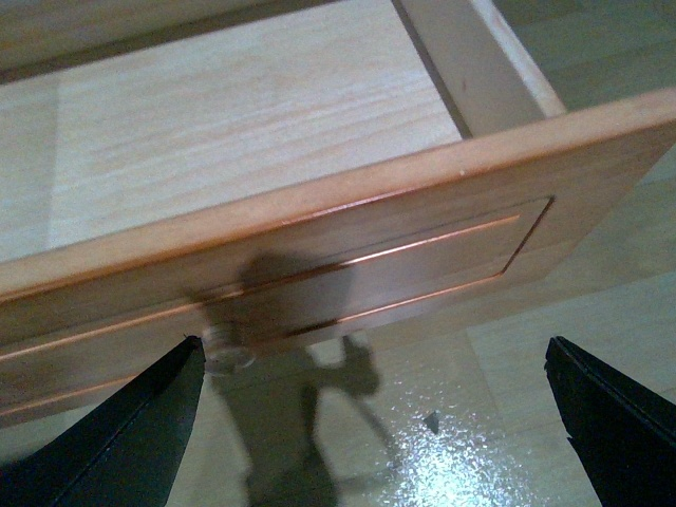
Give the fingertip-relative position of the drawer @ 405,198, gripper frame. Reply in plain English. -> You'd move 0.011 m right, 0.025 m up and 0.035 m forward.
